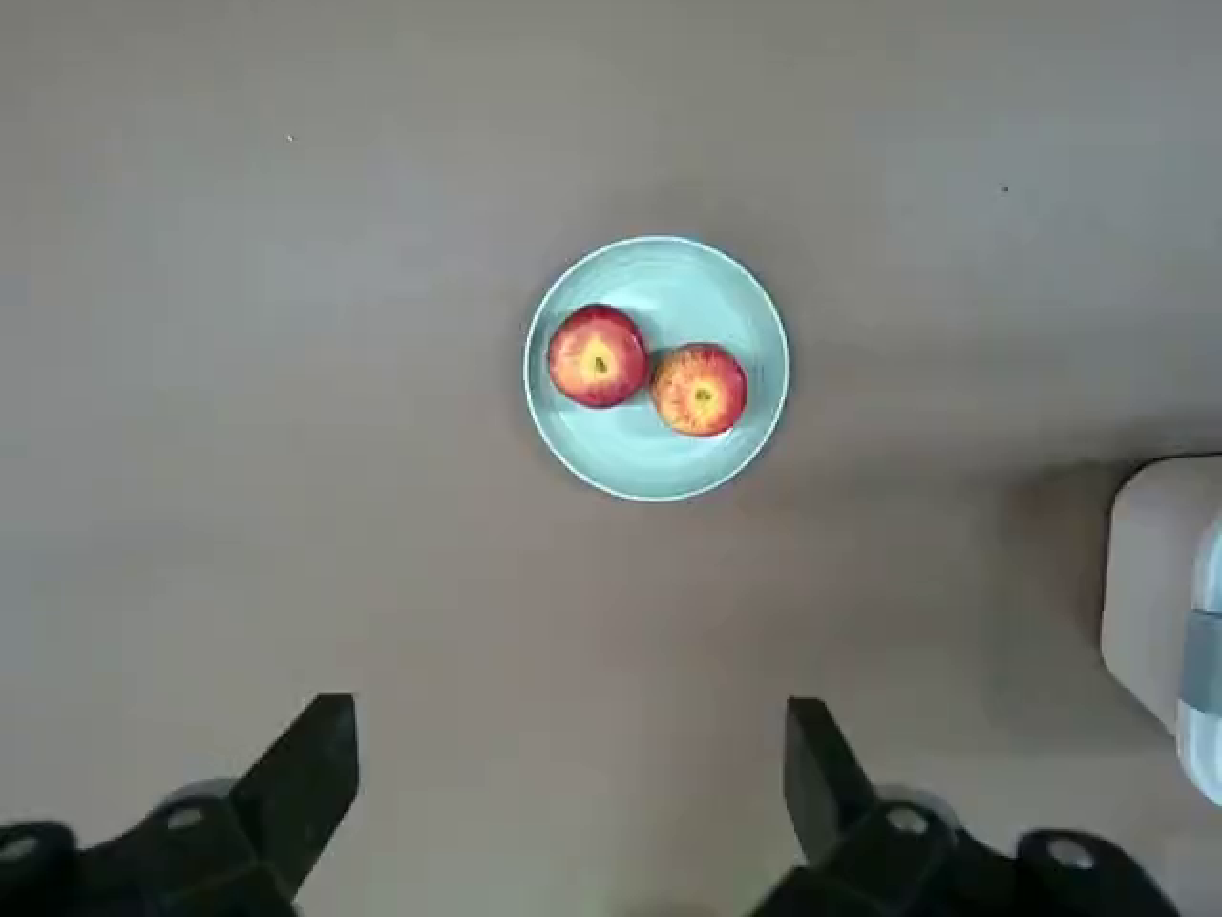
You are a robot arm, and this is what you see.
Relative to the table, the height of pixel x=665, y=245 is 0.017 m.
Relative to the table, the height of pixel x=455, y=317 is 0.000 m.
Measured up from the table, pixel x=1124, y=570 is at 0.041 m.
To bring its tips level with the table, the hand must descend 0.448 m.
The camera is 0.590 m above the table.
